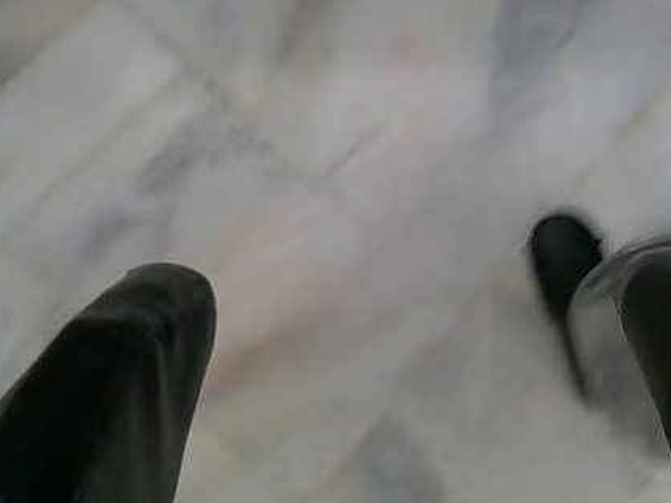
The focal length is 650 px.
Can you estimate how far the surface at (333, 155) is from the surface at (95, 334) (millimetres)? approximately 576 millimetres
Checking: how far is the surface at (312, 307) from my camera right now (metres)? approximately 0.658 metres
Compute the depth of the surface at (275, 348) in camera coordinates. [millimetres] approximately 668 millimetres
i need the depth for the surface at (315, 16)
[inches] approximately 25.0 inches
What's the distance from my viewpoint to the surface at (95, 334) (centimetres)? approximately 7.7 centimetres
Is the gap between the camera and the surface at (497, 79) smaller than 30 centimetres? no
